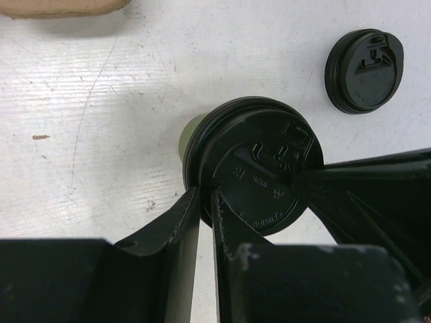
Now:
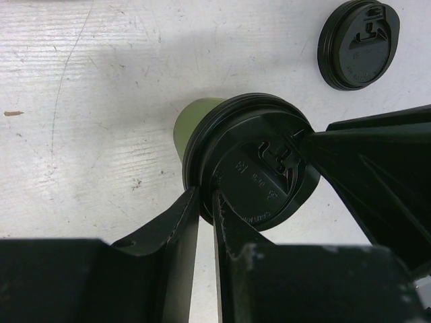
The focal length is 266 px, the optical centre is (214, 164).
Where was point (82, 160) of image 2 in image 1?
[100, 181]
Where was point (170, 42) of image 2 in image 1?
[184, 71]
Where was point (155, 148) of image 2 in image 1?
[169, 170]
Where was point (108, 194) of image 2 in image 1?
[123, 215]
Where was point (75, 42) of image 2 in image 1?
[99, 73]
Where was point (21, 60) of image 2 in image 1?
[51, 90]
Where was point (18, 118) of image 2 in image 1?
[44, 141]
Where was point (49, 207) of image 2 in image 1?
[66, 227]
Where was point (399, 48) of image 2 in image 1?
[405, 73]
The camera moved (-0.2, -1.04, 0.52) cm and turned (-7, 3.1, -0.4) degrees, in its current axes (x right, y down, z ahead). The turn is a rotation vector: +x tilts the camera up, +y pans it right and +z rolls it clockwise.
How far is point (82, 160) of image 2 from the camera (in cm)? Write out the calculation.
Match in image 1: (100, 181)
Lens distortion: small
With the camera's turn undone = (100, 181) rotated by (7, -3.1, 0.4) degrees = (83, 148)
Shift in y = 148 - 160 = -12 px
Pixels from centre = 148 - 164 = -16 px
Depth = (focal length * move down - pixels from centre * move ahead) / shift = (266 * (-1.04) - (-16) * 0.52) / (-12) = (-276.64 - (-8.32)) / (-12) = -268.32 / (-12) = 22.4 cm
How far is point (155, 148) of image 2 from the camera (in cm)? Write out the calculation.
Match in image 1: (169, 170)
Lens distortion: small
With the camera's turn undone = (169, 170) rotated by (7, -3.1, 0.4) degrees = (154, 137)
Shift in y = 137 - 148 = -11 px
Pixels from centre = 137 - 164 = -27 px
Depth = (focal length * move down - pixels from centre * move ahead) / shift = (266 * (-1.04) - (-27) * 0.52) / (-11) = (-276.64 - (-14.04)) / (-11) = -262.6 / (-11) = 23.9 cm
